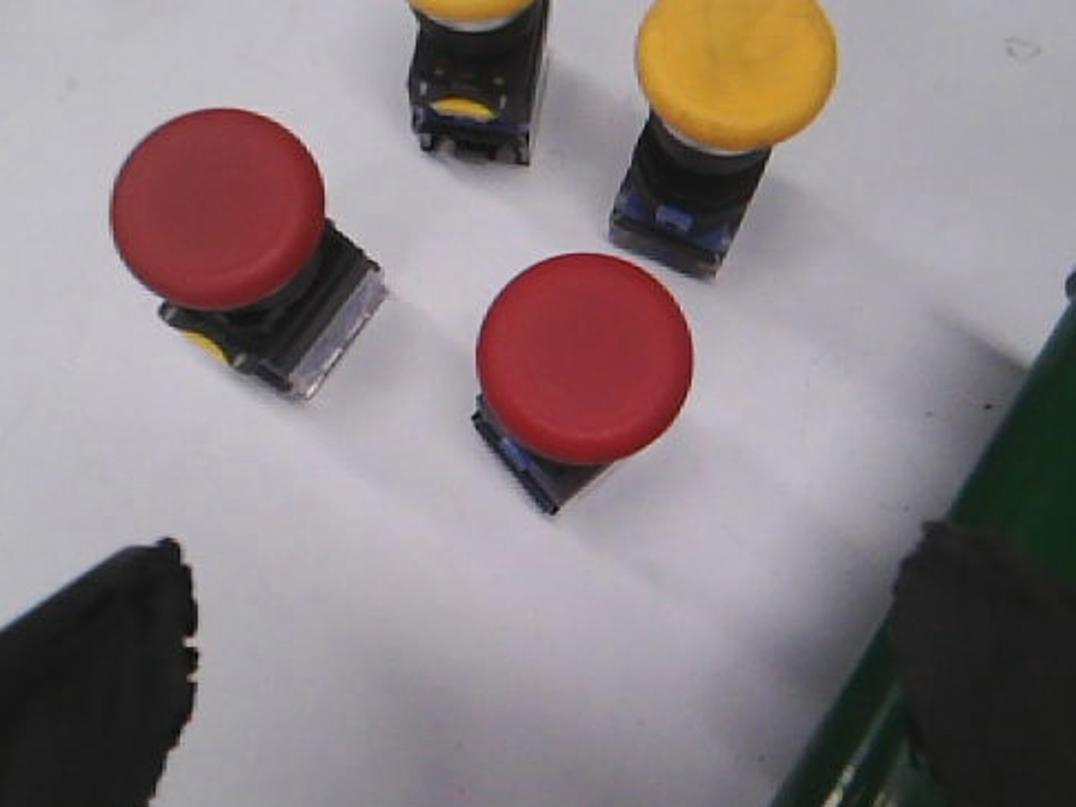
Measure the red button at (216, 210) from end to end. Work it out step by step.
Real size ≈ 3.8 cm
Opposite edges: (112, 210), (323, 210)
Apparent size = 323 - 112 = 211 px
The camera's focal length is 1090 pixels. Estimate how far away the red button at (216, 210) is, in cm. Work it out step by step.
Distance from the camera = focal length · real size / apparent size = 1090 · 3.8 / 211 = 19.6 cm
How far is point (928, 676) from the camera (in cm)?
10.9
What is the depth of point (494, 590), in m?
0.252
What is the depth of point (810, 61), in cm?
20.4
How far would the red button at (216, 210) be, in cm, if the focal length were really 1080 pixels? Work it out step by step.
Distance from the camera = focal length · real size / apparent size = 1080 · 3.8 / 211 = 19.5 cm
